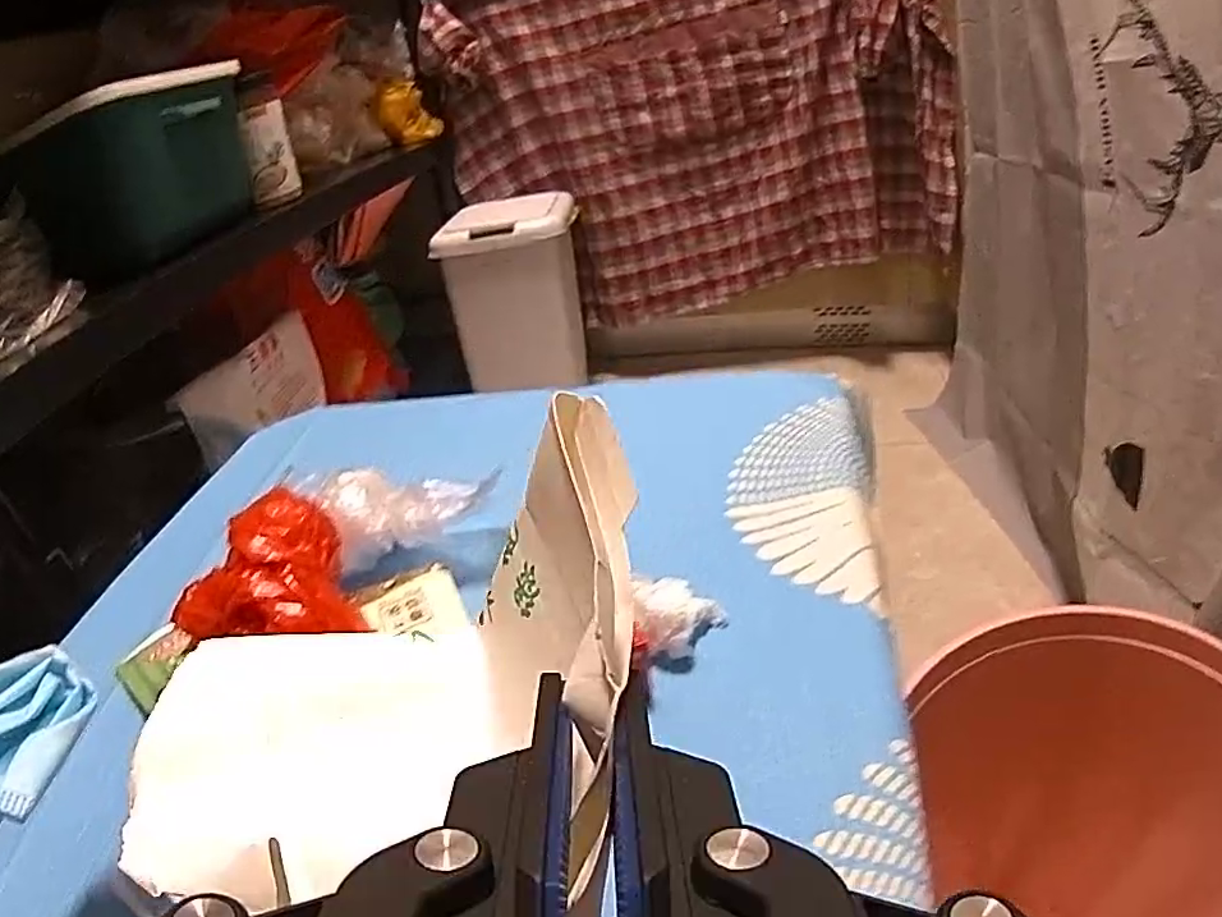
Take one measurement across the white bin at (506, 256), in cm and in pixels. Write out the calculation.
Physical size ≈ 18.9 cm
Edges: (448, 297), (577, 287)
Apparent size = sqrt((577 - 448)^2 + (297 - 287)^2) = 129 px
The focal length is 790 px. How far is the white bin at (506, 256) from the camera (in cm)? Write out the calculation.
Distance = focal length * physical size / apparent size = 790 * 18.9 / 129 = 115.7 cm
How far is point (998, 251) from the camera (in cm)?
87.9
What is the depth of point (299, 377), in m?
0.843
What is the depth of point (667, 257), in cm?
122.9
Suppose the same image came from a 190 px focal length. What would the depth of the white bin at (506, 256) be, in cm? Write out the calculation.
Distance = focal length * physical size / apparent size = 190 * 18.9 / 129 = 27.8 cm
